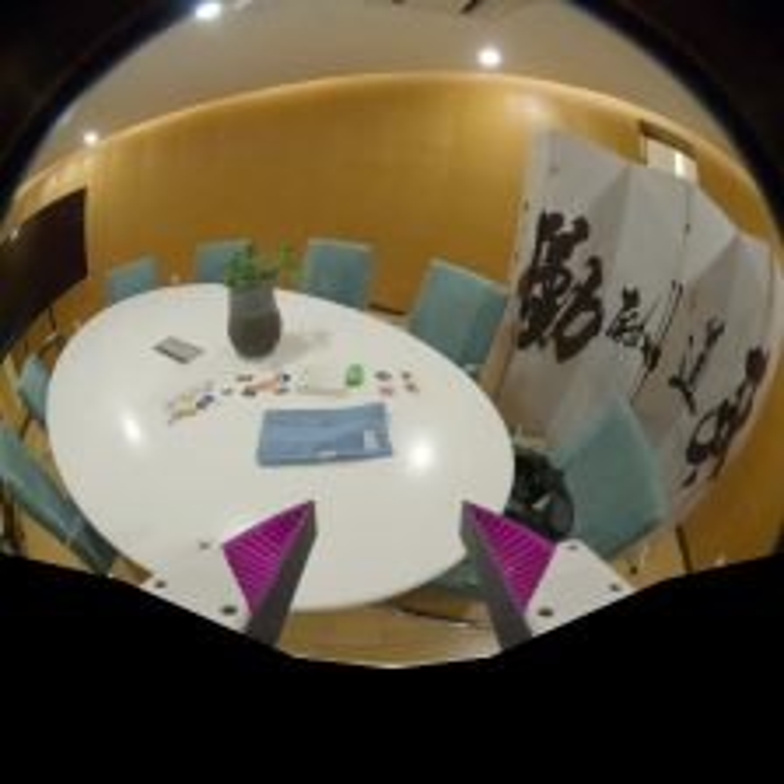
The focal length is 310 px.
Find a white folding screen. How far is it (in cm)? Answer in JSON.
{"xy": [631, 316], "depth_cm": 107.0}
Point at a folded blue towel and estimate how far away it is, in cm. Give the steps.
Pixel: (323, 432)
Endpoints: (259, 439), (385, 430)
Span in pixels = √((385 − 259)² + (439 − 430)²) = 126 px
Real span ≈ 32.8 cm
Distance = focal length × real span / span in pixels = 310 × 32.8 / 126 = 80.7 cm
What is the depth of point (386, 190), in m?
2.47
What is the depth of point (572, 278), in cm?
123.8
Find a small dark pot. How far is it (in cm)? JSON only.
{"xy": [253, 330], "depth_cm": 94.7}
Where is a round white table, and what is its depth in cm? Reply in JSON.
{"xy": [211, 474], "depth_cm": 63.0}
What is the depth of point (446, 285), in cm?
149.8
